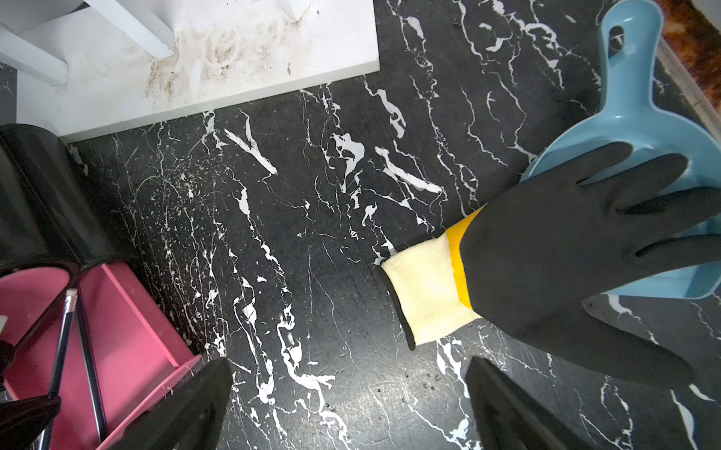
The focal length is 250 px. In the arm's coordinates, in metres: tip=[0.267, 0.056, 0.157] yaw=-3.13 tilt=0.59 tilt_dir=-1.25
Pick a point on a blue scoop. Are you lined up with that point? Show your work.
Blue scoop: at (629, 119)
Going straight down, the gripper lands at: (383, 300)
Offset right in the image ≈ 0.189 m
Offset up in the image ≈ 0.137 m
Image right, in the arm's axes = (cos(yaw), sin(yaw)) = (cos(-3.13), sin(-3.13)) = (-1.000, -0.012)
Image up, in the arm's axes = (-sin(yaw), cos(yaw)) = (0.012, -1.000)
Move = offset right × image right + offset up × image up = 0.189 × (-1.000, -0.012) + 0.137 × (0.012, -1.000) = (-0.187, -0.139) m
Target = tip + move = (0.267, 0.056) + (-0.187, -0.139) = (0.080, -0.083) m
Distance to move = √((-0.187)² + (-0.139)²) = 0.233 m
Lined up (within 0.02 m)? 0.233 ≥ 0.02, so no
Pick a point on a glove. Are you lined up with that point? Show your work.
Glove: at (567, 238)
Going straight down, the gripper lands at: (383, 300)
Offset right in the image ≈ 0.140 m
Offset up in the image ≈ 0.053 m
Image right, in the arm's axes = (cos(yaw), sin(yaw)) = (cos(-3.13), sin(-3.13)) = (-1.000, -0.012)
Image up, in the arm's axes = (-sin(yaw), cos(yaw)) = (0.012, -1.000)
Move = offset right × image right + offset up × image up = 0.140 × (-1.000, -0.012) + 0.053 × (0.012, -1.000) = (-0.139, -0.055) m
Target = tip + move = (0.267, 0.056) + (-0.139, -0.055) = (0.128, 0.001) m
Distance to move = √((-0.139)² + (-0.055)²) = 0.149 m
Lined up (within 0.02 m)? 0.149 ≥ 0.02, so no
